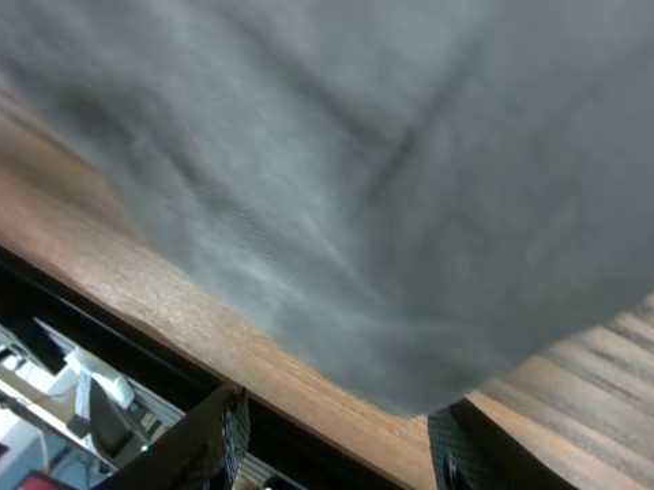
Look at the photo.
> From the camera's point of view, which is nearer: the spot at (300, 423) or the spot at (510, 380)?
the spot at (510, 380)
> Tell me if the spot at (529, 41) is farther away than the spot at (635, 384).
no
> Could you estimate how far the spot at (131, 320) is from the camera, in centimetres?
about 19.3 centimeters
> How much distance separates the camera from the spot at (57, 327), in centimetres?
about 19.5 centimeters
